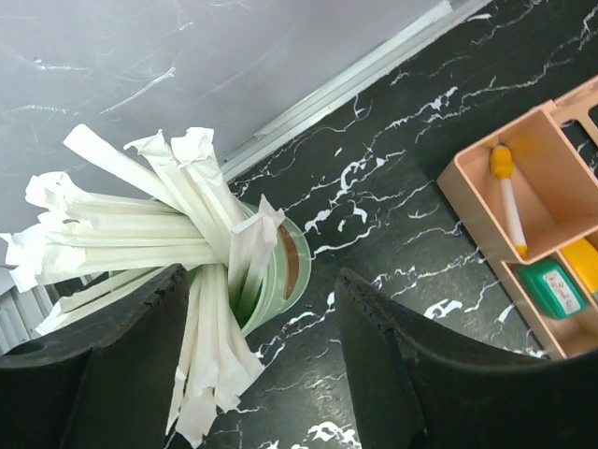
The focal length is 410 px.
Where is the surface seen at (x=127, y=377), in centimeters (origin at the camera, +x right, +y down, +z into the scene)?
(-3.6, 3.2, 8.1)

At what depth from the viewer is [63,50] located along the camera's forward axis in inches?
8.03

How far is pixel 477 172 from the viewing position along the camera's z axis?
0.354 meters

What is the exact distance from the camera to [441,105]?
371 millimetres

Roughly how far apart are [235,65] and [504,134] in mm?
201

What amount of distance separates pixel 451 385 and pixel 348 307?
0.065m

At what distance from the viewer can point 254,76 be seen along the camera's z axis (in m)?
0.336

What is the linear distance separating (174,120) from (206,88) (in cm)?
3.9

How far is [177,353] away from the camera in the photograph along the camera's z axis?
0.423 feet

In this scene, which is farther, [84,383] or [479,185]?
[479,185]

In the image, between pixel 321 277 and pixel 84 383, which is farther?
pixel 321 277

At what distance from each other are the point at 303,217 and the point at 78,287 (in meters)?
0.269

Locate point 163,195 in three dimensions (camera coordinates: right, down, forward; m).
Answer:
(-0.075, -0.016, 0.216)

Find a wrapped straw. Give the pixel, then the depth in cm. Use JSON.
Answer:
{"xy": [129, 225], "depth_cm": 20.4}

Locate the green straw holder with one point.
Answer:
(292, 267)

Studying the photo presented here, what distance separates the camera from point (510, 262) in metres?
0.293

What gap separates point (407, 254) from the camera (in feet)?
1.208

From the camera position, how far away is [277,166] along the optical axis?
397 mm
